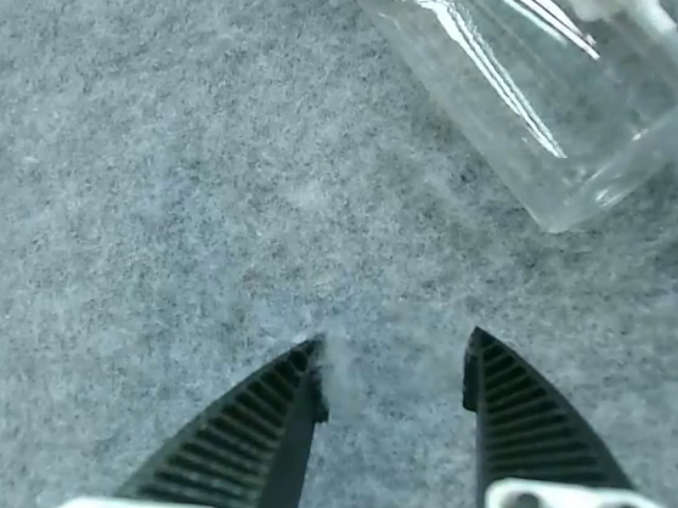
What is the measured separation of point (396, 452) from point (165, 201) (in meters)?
0.108

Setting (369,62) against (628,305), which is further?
(369,62)

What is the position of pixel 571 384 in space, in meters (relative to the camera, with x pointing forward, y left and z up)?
(0.131, -0.056, -0.031)

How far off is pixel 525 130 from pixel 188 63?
11.3cm

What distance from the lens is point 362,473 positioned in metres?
0.145

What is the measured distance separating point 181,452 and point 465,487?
0.251ft

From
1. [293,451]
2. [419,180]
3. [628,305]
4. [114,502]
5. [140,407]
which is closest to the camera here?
[114,502]

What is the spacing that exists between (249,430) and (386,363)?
0.185ft

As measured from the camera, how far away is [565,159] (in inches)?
5.48

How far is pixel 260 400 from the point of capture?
0.107 metres

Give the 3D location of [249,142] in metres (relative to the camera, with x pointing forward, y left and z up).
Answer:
(0.174, 0.028, 0.035)

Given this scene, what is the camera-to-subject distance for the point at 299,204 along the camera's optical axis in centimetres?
16.4

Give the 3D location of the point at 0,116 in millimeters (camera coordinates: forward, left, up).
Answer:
(218, 132, 54)

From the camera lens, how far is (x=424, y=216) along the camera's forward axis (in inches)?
5.91

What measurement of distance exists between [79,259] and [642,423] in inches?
6.96

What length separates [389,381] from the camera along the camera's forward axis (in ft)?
0.479

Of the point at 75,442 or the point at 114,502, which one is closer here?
the point at 114,502

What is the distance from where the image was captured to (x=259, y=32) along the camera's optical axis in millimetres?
179

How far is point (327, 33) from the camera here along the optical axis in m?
0.170

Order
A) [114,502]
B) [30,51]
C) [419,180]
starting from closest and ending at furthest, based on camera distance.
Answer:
[114,502]
[419,180]
[30,51]

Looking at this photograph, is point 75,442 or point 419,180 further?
point 75,442

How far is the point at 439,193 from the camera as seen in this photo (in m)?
0.150
